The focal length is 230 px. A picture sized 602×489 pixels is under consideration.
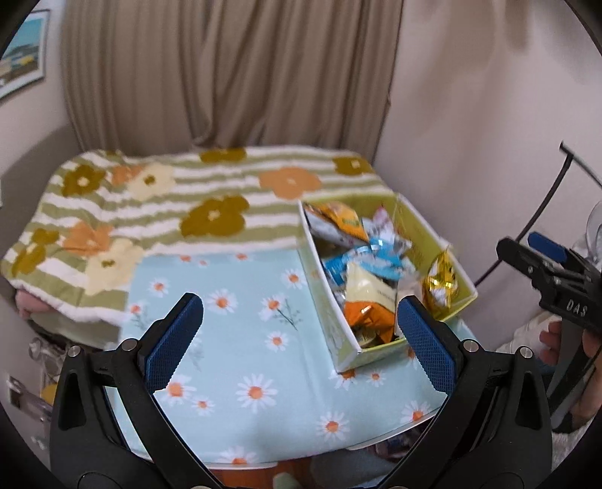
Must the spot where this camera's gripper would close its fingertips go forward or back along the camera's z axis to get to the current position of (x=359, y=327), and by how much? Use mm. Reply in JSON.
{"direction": "forward", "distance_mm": 192}

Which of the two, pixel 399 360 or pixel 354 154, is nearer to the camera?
pixel 399 360

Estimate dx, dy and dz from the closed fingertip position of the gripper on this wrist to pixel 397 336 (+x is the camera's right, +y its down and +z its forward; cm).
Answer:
(15.2, 13.2, 18.3)

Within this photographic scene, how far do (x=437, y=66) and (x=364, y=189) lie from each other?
0.783 metres

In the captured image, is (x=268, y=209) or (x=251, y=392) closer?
(x=251, y=392)

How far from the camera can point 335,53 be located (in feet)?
3.550

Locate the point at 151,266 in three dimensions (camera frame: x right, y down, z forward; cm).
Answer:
(-33.8, 8.1, 44.1)

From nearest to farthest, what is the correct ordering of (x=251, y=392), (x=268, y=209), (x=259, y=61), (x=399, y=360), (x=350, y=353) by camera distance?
(x=350, y=353), (x=251, y=392), (x=399, y=360), (x=268, y=209), (x=259, y=61)

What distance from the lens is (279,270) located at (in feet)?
1.580

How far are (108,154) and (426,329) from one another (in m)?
1.723

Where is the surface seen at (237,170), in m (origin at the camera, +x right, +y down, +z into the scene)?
(-0.321, -0.305, 1.126)

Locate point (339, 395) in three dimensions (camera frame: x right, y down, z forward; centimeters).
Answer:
(6.2, 26.1, 29.5)

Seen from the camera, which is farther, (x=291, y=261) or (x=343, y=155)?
(x=343, y=155)

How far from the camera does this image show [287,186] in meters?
1.057

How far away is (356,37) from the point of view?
993 mm

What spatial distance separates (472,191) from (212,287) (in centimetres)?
99.3

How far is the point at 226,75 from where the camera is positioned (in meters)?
1.049

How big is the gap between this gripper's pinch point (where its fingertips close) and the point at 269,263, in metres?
0.369

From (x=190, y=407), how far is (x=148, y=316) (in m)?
0.194

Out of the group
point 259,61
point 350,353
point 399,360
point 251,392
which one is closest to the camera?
point 350,353

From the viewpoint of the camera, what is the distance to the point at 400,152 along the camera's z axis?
48.47 inches

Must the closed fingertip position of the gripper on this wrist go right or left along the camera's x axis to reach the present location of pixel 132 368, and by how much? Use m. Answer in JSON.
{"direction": "left", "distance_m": 0.056}

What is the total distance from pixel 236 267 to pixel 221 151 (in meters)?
0.997

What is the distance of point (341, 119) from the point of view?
1.412 metres

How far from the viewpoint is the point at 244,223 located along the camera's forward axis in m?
0.849

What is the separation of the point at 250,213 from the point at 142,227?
0.454 metres

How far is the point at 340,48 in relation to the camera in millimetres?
1056
